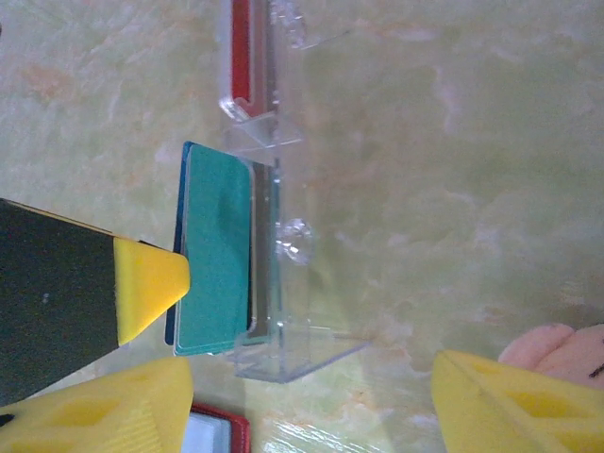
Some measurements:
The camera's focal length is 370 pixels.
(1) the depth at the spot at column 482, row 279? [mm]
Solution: 187 mm.
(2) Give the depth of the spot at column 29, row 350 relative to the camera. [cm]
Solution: 10.1 cm.
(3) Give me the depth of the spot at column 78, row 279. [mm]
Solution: 107 mm.
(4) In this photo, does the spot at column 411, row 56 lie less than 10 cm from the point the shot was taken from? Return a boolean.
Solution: False
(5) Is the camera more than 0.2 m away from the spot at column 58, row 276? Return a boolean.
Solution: False
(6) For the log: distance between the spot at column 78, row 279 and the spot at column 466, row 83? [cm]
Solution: 20.7 cm.
